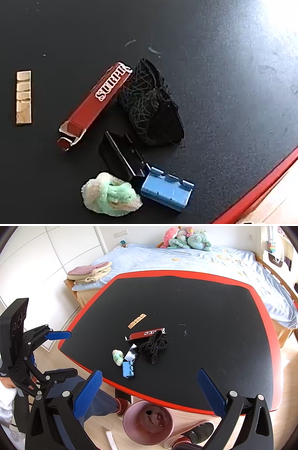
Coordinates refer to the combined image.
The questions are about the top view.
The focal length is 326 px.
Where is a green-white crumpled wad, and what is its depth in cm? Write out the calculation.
Position in the image: (111, 195)
Edge pixels: (83, 184), (136, 210)
Size in the image = √((136 − 83)² + (210 − 184)²) = 59 px
Real size ≈ 3.8 cm
Distance from the camera = focal length × real size / size in the image = 326 × 3.8 / 59 = 21.0 cm
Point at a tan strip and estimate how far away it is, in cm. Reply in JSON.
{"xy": [22, 98], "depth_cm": 26.1}
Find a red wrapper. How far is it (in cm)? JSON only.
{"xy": [93, 106], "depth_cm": 24.5}
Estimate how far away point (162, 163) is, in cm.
23.6
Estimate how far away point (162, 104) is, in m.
0.223
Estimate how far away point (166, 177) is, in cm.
21.6
